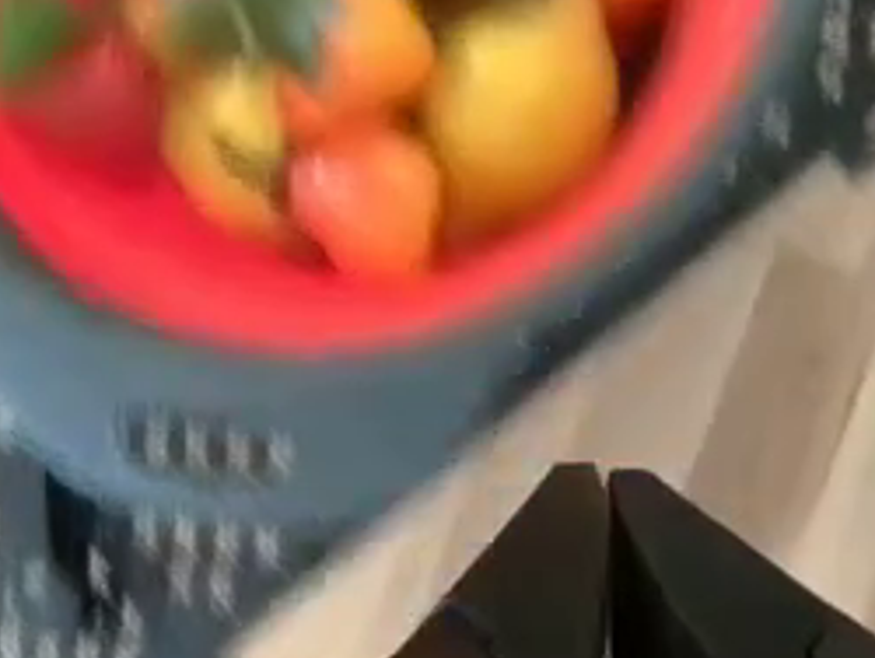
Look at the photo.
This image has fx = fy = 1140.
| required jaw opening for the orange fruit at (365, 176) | 3.1 cm. |
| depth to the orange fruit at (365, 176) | 22.8 cm. |
